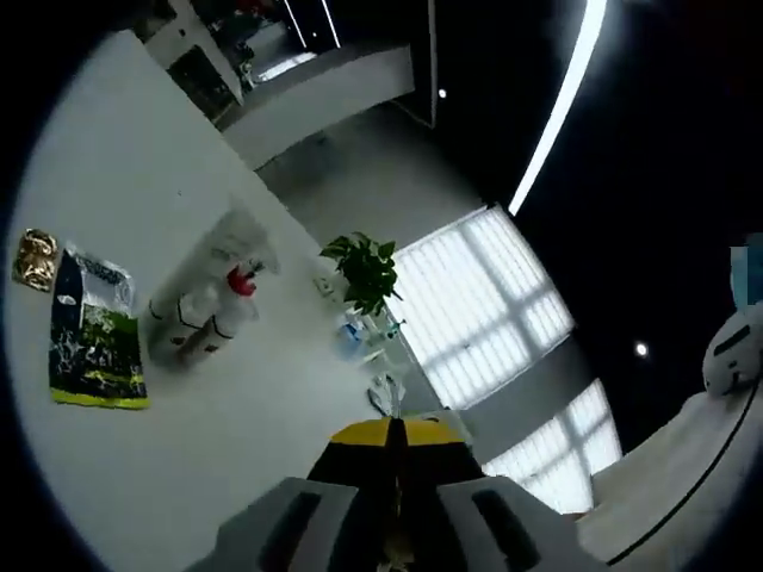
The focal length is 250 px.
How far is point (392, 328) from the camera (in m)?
1.379
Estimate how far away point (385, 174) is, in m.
2.791
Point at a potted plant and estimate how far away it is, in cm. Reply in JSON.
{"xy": [364, 261], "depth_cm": 102.3}
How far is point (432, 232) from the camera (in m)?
2.612
